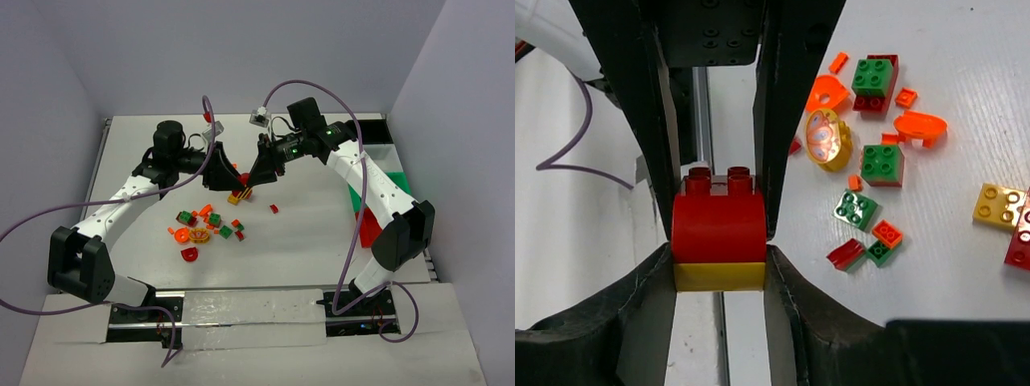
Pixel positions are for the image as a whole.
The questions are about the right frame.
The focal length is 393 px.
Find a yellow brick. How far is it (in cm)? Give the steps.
Pixel: (999, 205)
Edges: (993, 226), (1004, 186)
Apparent span = √((1004 - 993)² + (226 - 186)²) = 41 px
Physical span ≈ 3.4 cm
Distance from the camera = focal length × physical span / apparent span = 393 × 3.4 / 41 = 32.6 cm
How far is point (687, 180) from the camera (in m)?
0.145
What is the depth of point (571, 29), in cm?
40.0
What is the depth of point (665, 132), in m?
0.131
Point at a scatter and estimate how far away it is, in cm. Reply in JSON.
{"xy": [868, 156], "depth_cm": 37.3}
